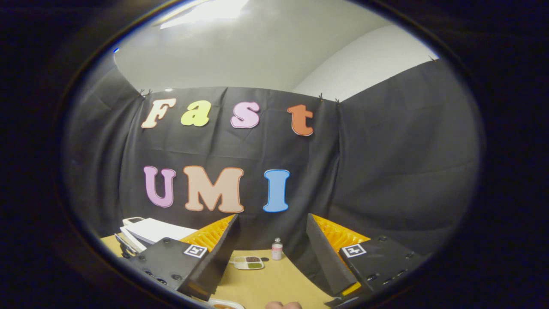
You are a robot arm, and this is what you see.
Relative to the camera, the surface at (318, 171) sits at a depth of 85.8 centimetres.
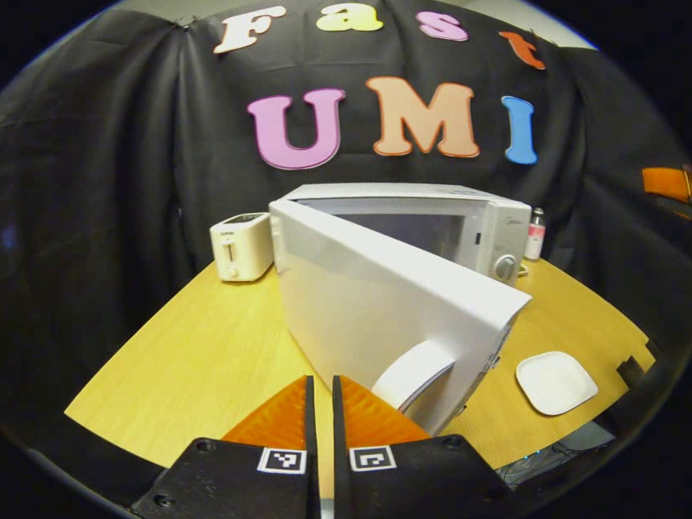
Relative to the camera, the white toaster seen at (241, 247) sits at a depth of 60.7 centimetres.
